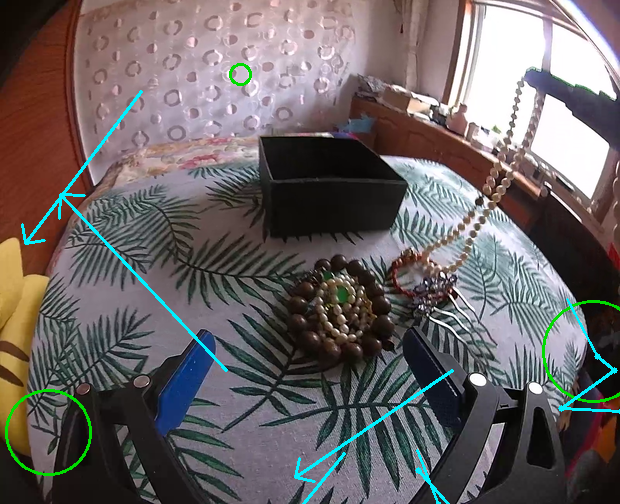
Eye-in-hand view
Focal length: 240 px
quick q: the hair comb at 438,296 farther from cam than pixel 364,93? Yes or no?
No.
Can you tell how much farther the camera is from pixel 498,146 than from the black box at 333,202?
Measured from the camera, pixel 498,146 sits behind the black box at 333,202 by 0.886 m.
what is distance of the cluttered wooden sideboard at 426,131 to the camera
The camera depth at the cluttered wooden sideboard at 426,131 is 1.265 m.
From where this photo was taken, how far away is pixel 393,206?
Seen from the camera, pixel 393,206 lies at a depth of 0.215 m.
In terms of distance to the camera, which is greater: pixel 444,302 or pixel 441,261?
Looking at pixel 444,302 and pixel 441,261, the one further back is pixel 441,261.
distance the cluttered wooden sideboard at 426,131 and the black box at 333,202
The distance from the cluttered wooden sideboard at 426,131 to the black box at 333,202 is 1.550 m.
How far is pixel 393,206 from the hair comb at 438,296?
The distance separating pixel 393,206 and the hair comb at 438,296 is roughly 0.095 m.
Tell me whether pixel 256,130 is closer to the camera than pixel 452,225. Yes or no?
No.
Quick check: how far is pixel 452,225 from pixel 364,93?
A string stretched from pixel 452,225 to pixel 364,93 would measure 2.154 m.
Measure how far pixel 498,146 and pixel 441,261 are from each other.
The distance of pixel 498,146 from pixel 441,261 is about 1.643 m.
